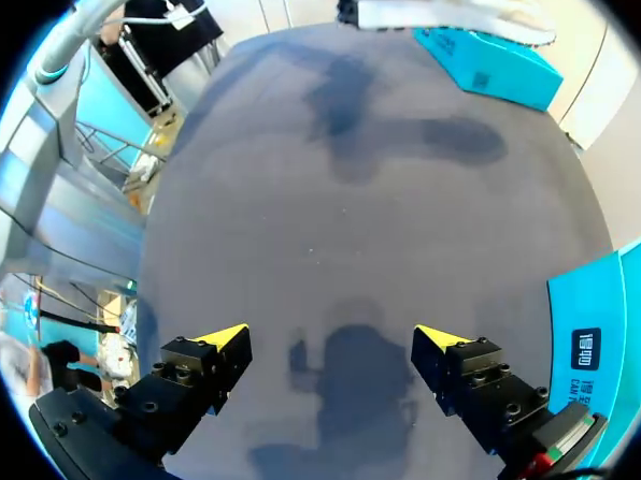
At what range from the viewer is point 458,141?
292 mm

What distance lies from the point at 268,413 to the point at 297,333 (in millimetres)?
113

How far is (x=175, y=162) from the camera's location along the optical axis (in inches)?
14.68

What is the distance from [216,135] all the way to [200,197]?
0.464 ft

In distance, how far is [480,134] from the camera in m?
0.29

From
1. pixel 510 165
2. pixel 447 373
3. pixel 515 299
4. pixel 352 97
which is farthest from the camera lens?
pixel 352 97

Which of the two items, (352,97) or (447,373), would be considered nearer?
(447,373)

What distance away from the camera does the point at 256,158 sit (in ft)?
1.09

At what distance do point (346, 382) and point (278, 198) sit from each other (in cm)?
24.4

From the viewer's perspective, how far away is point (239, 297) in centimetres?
25.9

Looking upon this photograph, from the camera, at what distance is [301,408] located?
20.4 centimetres

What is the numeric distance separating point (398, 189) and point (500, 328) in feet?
0.73

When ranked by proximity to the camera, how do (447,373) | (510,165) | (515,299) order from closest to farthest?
(447,373), (515,299), (510,165)

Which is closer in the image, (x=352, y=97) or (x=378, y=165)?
(x=378, y=165)

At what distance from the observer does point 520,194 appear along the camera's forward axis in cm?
24.5

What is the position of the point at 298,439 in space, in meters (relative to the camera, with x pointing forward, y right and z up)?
(0.189, -0.030, -0.235)

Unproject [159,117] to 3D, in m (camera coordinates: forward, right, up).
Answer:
(1.952, -1.988, 1.510)

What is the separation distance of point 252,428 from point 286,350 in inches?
4.92

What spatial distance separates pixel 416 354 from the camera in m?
0.10

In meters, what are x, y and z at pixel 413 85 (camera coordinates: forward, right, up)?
(0.353, 0.183, 0.318)

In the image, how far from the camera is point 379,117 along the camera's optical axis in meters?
0.33

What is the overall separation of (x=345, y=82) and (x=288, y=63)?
19.6cm

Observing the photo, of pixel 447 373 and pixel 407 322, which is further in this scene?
pixel 407 322
